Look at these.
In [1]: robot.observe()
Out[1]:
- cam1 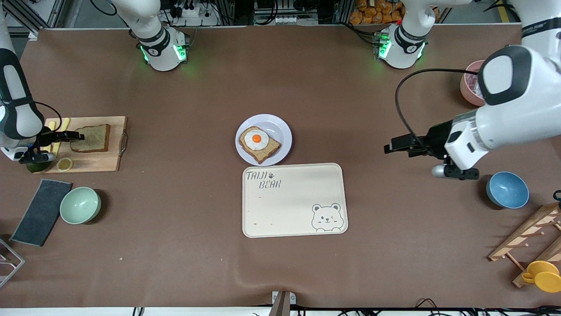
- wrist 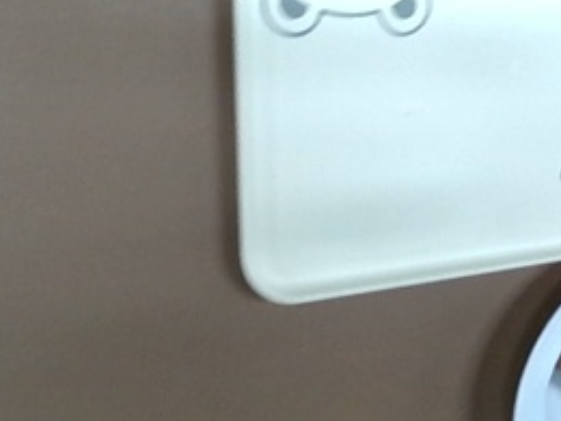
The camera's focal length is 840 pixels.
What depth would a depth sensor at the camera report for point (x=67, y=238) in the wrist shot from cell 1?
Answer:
0.460 m
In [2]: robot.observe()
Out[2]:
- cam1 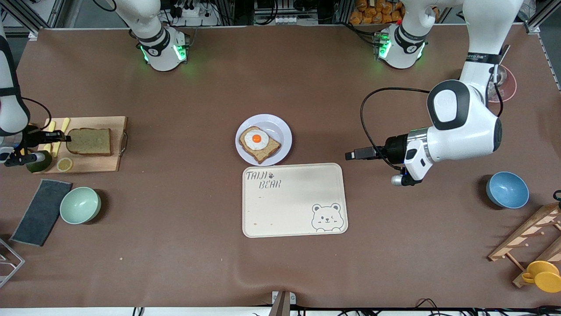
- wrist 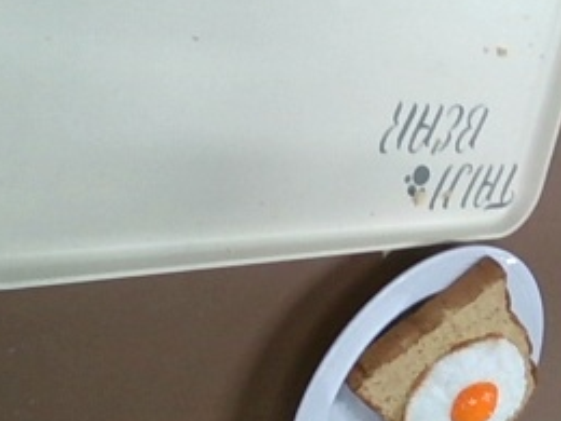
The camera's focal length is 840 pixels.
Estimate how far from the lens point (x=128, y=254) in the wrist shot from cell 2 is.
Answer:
0.396 m
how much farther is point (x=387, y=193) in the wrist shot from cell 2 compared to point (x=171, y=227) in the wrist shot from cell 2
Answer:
0.075 m
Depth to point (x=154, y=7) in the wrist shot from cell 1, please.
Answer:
0.446 m
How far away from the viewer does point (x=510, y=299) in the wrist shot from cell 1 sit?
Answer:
0.572 m
